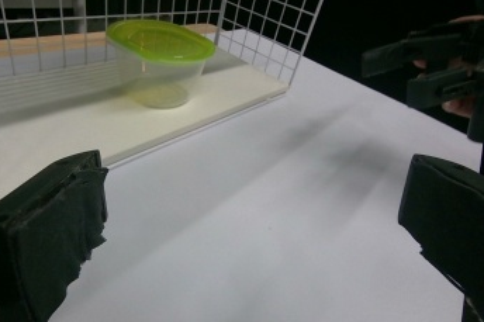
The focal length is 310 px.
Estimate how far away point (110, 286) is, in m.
0.182
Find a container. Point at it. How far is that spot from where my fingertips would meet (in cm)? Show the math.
Where the fingertips would meet: pixel (249, 173), depth ≈ 11.4 cm
Container: pixel (158, 42), depth ≈ 32.2 cm
Forward = object depth − fingertip depth = 32.2 − 11.4 = 20.8 cm
Right of the fingertips ≈ -7.9 cm
Down from the fingertips ≈ -12.5 cm
Total distance = √(forward² + right² + down²) = √(20.8² + (-7.9)² + (-12.5)²) = 25.5 cm
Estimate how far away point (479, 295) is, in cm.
6.8
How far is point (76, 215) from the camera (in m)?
0.072
